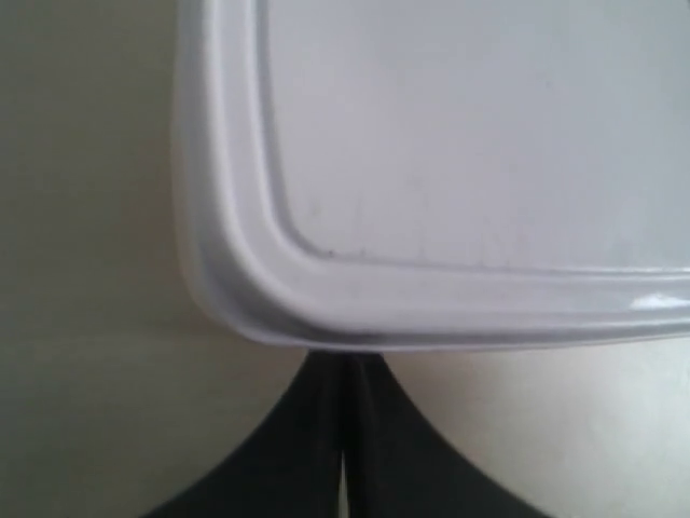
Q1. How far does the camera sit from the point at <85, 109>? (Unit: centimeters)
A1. About 15.1 cm from the camera.

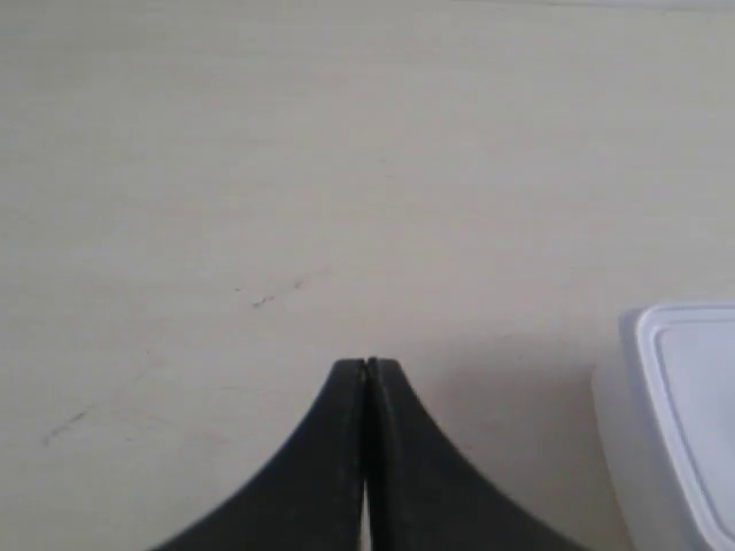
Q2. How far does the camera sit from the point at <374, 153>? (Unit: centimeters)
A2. About 43.8 cm from the camera.

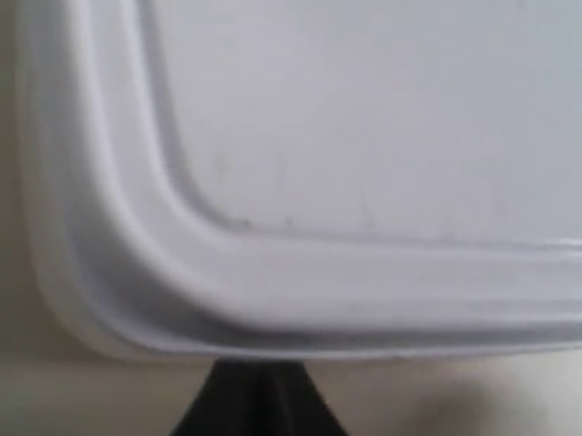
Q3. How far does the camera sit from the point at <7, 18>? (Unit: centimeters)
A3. About 15.8 cm from the camera.

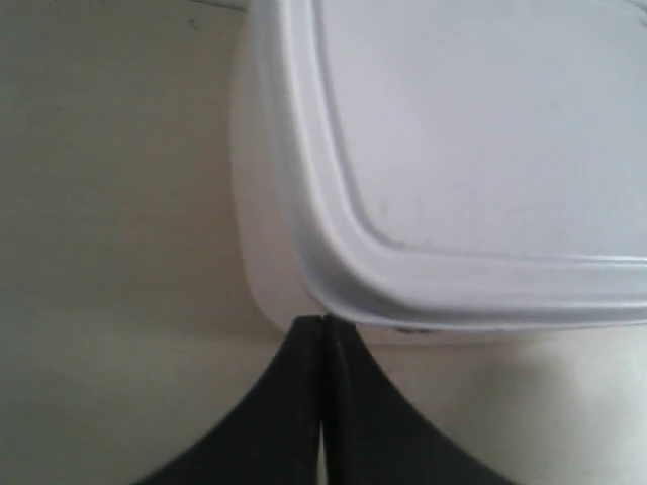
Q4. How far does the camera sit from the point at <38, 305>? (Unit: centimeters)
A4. About 13.5 cm from the camera.

